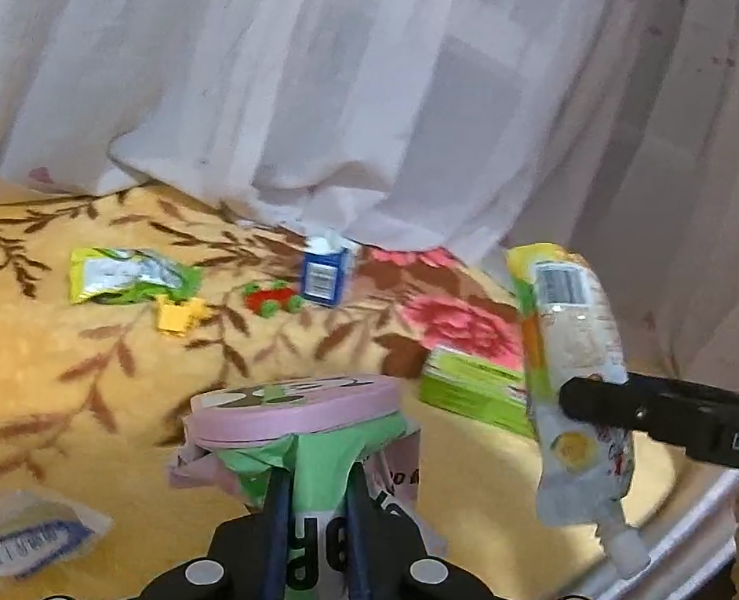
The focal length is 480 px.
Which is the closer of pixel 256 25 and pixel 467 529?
pixel 467 529

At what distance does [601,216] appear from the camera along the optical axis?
2.967ft

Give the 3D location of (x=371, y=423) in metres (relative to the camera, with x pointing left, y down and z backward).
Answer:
(-0.001, 0.033, -0.127)

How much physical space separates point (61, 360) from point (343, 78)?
546 mm

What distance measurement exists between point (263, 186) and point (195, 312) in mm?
363

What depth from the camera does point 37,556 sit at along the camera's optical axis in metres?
0.158

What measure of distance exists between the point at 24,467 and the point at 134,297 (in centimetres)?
22.8

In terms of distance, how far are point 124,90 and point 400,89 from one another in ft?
1.296

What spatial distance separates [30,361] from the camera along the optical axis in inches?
11.93

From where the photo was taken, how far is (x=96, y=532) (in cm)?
17.9

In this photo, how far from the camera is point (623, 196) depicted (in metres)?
0.891

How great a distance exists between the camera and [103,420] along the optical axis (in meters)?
0.294

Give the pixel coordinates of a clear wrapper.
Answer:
(2, 547)

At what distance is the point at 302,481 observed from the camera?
0.107 metres

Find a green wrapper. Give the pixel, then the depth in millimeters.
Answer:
[128, 276], 405 millimeters

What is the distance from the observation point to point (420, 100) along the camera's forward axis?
2.306ft

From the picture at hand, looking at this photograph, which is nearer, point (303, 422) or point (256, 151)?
point (303, 422)

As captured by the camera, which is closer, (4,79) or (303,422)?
(303,422)

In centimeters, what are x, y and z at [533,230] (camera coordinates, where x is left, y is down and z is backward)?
(-32.9, -14.6, -92.9)

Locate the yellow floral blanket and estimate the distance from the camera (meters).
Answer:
(41, 405), 0.279 meters
